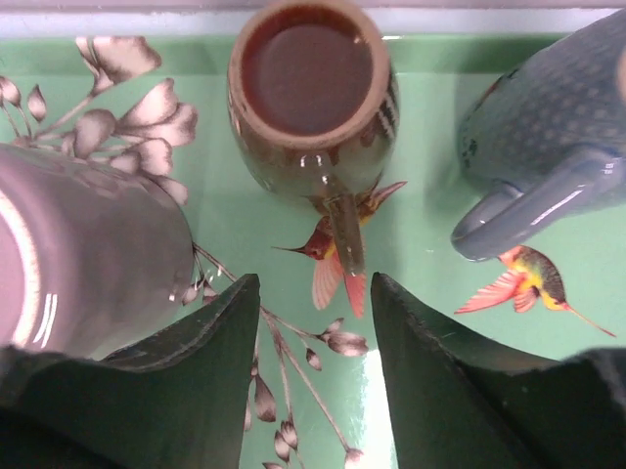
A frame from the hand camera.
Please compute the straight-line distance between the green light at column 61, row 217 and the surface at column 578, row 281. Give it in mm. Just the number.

can't see any green light

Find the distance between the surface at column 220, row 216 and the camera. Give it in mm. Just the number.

186

